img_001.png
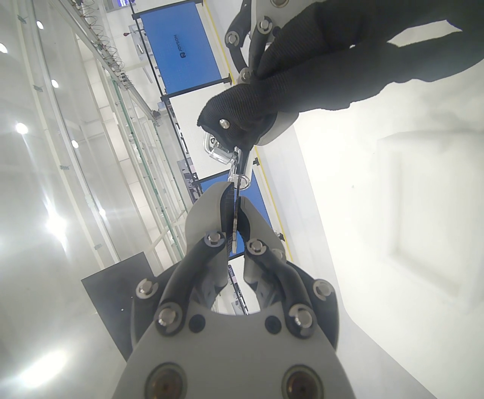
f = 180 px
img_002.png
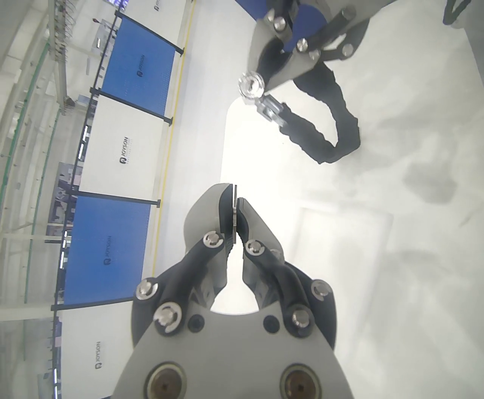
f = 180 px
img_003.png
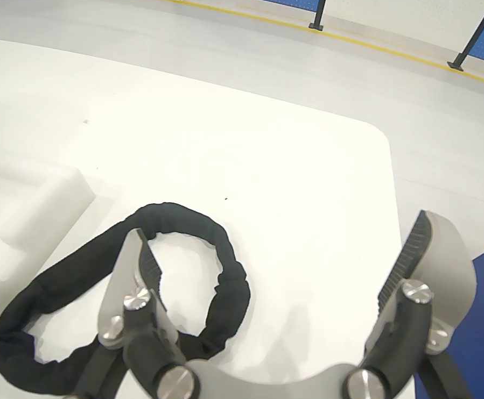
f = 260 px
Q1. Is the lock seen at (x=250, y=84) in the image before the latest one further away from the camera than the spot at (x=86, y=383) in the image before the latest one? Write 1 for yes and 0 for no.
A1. 0

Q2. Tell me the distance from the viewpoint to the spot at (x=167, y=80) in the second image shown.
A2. 3.05 m

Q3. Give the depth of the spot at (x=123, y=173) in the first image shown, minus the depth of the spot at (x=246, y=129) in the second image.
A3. 4.21 m

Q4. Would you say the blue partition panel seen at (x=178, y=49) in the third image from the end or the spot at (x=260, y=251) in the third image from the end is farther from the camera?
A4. the blue partition panel seen at (x=178, y=49) in the third image from the end

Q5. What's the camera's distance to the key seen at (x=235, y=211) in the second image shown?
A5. 0.12 m

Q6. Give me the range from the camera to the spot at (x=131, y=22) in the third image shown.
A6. 2.26 m

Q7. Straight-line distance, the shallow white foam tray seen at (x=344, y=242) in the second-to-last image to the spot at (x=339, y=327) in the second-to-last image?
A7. 0.14 m

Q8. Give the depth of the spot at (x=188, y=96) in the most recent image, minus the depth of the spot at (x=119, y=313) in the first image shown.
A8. -2.61 m

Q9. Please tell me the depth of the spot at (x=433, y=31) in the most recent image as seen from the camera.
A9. 2.19 m

